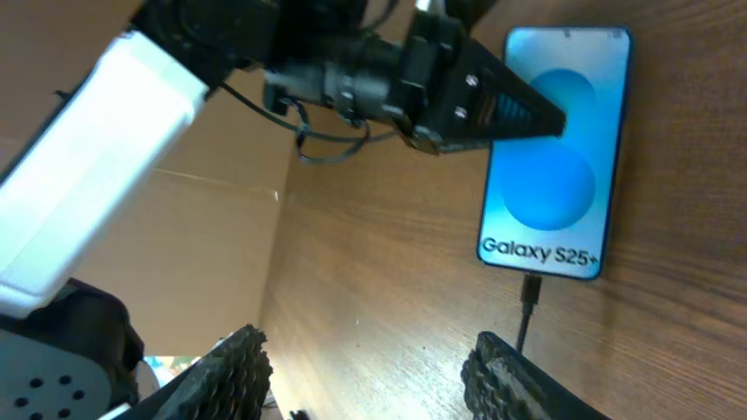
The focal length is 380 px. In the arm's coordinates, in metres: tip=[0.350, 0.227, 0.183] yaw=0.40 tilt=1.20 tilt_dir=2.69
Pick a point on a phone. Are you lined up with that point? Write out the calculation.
Phone: pixel (551, 173)
Spot straight below the gripper: (706, 348)
Offset right in the image ≈ -0.042 m
Offset up in the image ≈ 0.104 m
Image right, in the arm's axes = (cos(yaw), sin(yaw)) = (cos(0.40), sin(0.40)) = (0.921, 0.389)
Image up, in the arm's axes = (-sin(yaw), cos(yaw)) = (-0.389, 0.921)
Move = offset right × image right + offset up × image up = -0.042 × (0.921, 0.389) + 0.104 × (-0.389, 0.921) = (-0.079, 0.079) m
Target = tip + move = (0.350, 0.227) + (-0.079, 0.079) = (0.271, 0.306) m
Length of the move = √((-0.079)² + 0.079²) = 0.112 m
Lined up (within 0.02 m)? 0.112 ≥ 0.02, so no
